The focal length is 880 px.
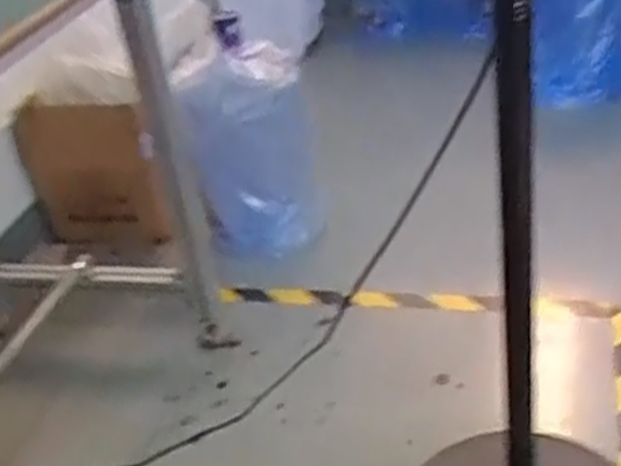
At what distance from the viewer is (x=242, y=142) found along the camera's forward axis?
167.1 cm

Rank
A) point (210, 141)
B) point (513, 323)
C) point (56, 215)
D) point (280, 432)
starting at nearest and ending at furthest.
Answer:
1. point (513, 323)
2. point (280, 432)
3. point (210, 141)
4. point (56, 215)

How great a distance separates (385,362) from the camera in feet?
5.115

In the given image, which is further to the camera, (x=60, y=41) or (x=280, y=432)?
(x=60, y=41)

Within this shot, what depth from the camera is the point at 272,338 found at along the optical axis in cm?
169.4

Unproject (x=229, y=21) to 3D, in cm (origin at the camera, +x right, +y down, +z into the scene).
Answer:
(-15.0, -39.6, 165.2)

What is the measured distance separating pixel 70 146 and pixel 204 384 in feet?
1.976

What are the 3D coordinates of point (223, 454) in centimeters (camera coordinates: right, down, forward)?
(-14.3, 36.4, 145.9)

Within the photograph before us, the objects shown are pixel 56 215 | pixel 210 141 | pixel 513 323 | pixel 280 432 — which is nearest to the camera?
pixel 513 323

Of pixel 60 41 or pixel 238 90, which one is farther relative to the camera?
pixel 60 41

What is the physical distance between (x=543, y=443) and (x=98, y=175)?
3.546 feet

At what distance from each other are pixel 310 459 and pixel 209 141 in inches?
24.16

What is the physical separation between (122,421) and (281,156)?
1.858ft

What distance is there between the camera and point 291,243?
185.2 centimetres

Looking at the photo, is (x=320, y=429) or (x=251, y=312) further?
(x=251, y=312)

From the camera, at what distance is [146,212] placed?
74.42 inches

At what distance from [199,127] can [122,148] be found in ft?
0.723

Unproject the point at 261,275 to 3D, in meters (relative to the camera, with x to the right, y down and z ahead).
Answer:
(-0.106, 0.091, 1.906)

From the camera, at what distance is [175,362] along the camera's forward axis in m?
1.645

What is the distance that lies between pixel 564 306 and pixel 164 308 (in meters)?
0.739

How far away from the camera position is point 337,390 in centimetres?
151.3

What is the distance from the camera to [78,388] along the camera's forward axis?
5.211ft

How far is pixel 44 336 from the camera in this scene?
1590 mm
